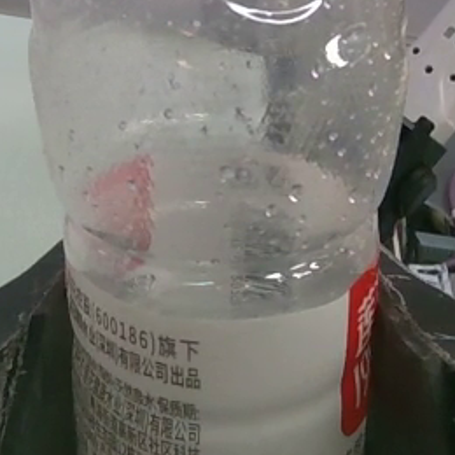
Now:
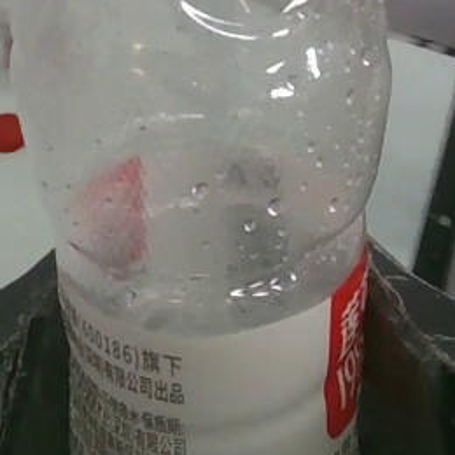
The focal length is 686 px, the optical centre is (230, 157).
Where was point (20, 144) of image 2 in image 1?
out of view
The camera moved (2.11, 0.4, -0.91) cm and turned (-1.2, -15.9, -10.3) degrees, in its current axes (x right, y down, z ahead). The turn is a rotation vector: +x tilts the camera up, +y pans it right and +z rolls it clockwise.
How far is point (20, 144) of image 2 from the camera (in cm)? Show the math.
Match in image 1: out of view, so can't triangulate
Depth ≈ 61.6 cm
